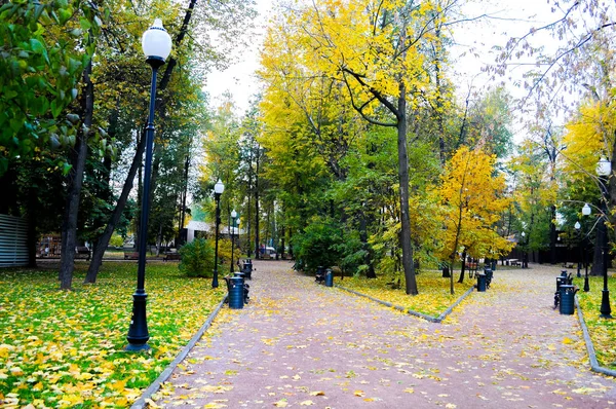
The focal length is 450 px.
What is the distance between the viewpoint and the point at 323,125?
2562 centimetres

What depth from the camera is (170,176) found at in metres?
34.7

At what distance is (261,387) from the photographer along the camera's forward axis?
501cm

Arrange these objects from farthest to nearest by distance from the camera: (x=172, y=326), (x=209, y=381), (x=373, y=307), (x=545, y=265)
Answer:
1. (x=545, y=265)
2. (x=373, y=307)
3. (x=172, y=326)
4. (x=209, y=381)

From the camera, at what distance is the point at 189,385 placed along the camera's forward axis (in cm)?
497

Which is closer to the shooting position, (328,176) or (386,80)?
(386,80)

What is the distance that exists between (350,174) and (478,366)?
14.8 metres

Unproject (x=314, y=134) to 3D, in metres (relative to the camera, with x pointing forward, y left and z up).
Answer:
(23.14, -0.35, 3.64)

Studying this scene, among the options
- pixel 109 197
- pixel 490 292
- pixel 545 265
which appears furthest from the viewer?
pixel 545 265

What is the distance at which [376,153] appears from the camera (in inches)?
822

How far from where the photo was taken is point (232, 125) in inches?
1721

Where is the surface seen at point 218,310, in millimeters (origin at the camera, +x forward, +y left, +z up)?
(10977, 2205, -2609)

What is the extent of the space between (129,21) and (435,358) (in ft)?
41.8

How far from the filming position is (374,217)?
2294 cm

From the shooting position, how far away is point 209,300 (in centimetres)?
1277

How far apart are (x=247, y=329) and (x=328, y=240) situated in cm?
1604

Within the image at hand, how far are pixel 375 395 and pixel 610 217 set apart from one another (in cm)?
1697

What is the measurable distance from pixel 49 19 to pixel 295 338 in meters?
6.31

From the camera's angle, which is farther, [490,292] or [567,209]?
[567,209]

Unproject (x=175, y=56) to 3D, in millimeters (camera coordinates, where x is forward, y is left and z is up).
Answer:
(14281, 4247, 4739)

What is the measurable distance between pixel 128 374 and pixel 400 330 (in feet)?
18.4

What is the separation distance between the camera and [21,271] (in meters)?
19.8

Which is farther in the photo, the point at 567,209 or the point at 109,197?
the point at 567,209
